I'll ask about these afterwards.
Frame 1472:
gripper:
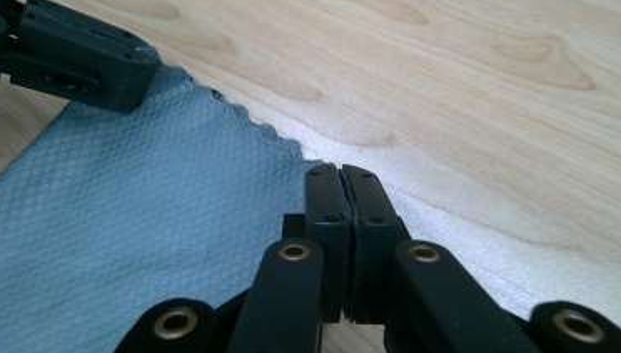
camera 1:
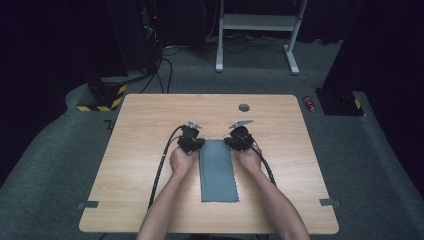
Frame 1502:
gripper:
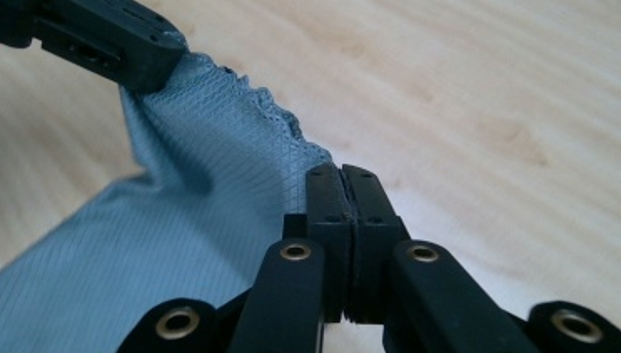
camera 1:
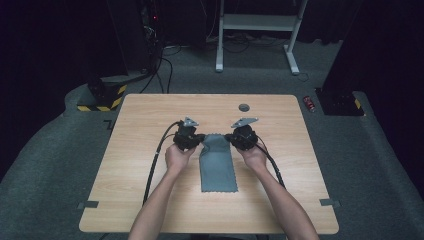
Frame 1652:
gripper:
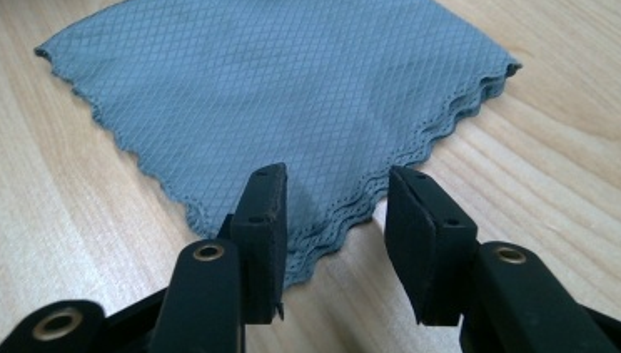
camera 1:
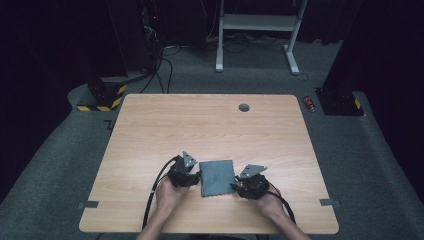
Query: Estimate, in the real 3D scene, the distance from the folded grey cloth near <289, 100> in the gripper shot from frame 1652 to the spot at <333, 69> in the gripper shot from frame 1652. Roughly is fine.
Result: Just about 20 mm.
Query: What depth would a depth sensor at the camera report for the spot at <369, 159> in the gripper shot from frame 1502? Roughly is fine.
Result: 186 mm, roughly.
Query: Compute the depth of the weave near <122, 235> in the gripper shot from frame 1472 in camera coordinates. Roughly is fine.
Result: That's 101 mm.
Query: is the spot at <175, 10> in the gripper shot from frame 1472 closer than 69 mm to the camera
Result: No.
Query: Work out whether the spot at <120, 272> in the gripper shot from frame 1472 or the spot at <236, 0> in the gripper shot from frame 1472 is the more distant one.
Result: The spot at <236, 0> in the gripper shot from frame 1472 is more distant.
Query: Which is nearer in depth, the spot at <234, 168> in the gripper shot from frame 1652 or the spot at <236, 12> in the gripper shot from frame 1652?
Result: Closer: the spot at <234, 168> in the gripper shot from frame 1652
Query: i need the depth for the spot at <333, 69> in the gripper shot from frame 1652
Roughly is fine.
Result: 125 mm or so.
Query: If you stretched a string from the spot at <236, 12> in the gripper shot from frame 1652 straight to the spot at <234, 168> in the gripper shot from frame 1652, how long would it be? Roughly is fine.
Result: ~66 mm
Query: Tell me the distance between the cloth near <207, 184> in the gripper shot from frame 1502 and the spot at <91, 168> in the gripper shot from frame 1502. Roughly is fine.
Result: Just about 79 mm.
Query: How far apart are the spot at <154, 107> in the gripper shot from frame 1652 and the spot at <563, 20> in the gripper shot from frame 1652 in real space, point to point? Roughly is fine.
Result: 172 mm
